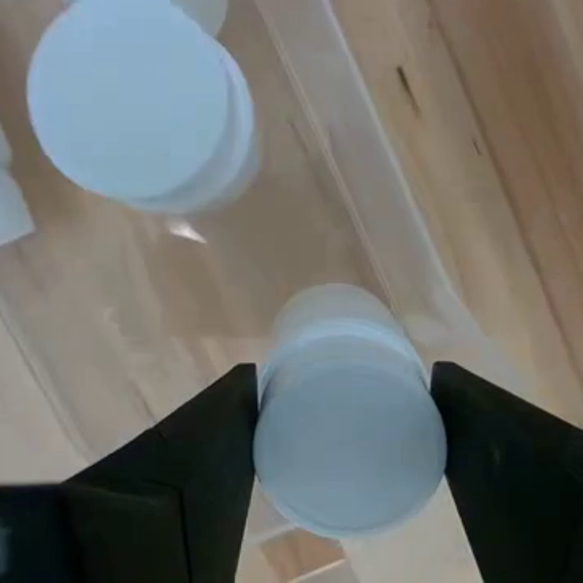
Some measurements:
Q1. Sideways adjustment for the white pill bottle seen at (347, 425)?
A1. left by 0.2 centimetres

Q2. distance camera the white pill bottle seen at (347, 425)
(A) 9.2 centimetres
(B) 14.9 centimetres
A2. A

